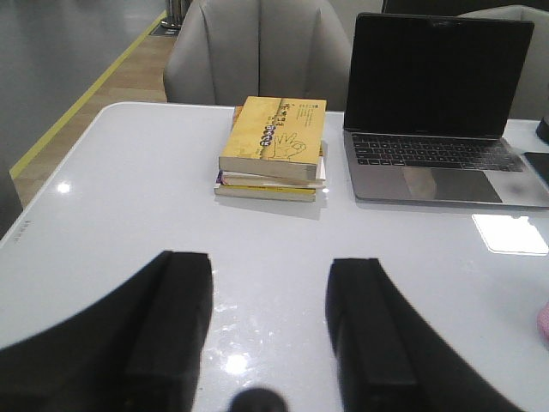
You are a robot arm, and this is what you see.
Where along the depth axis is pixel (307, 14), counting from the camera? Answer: About 1.046 metres.
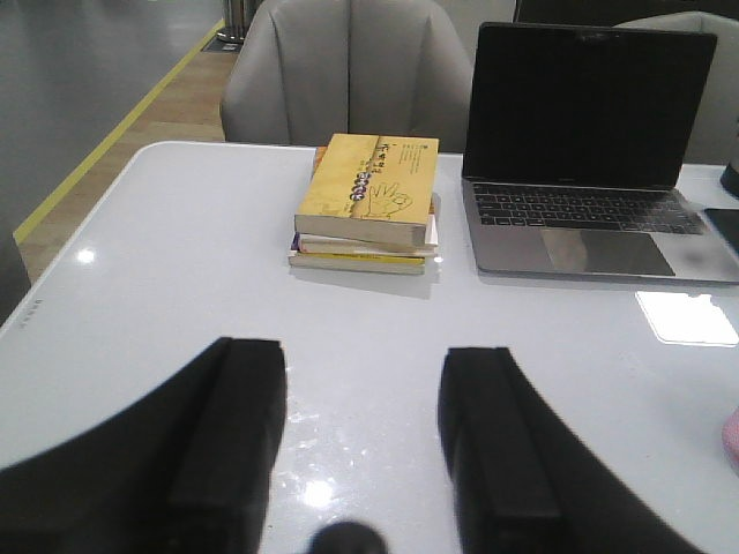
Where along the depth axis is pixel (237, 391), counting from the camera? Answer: About 0.098 metres.
